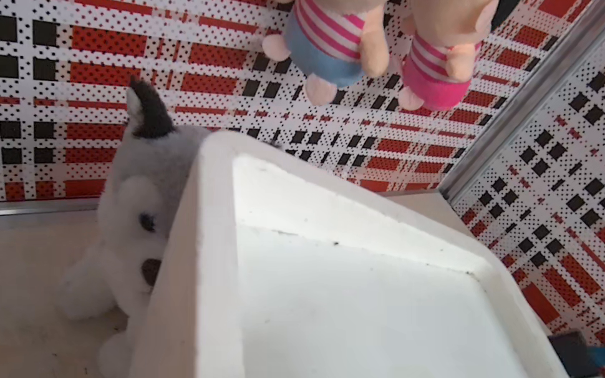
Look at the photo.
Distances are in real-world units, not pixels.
The straight-line distance between the spot at pixel column 8, row 57 and the spot at pixel column 7, row 179 is 13.6cm.
A straight line from the spot at pixel column 0, row 80 to the spot at pixel column 204, row 53 would be 19.3cm long.
The distance from the camera to the spot at pixel column 0, row 80 is 36.3cm.
Taking depth into account, the spot at pixel column 272, row 200 and the spot at pixel column 549, row 137 are 69.8cm apart.
How much farther the spot at pixel column 7, row 179 is than the spot at pixel column 272, row 200 from the camera: 23.6cm.
Along the camera's viewing axis, the spot at pixel column 8, row 57 is 35.4cm out.
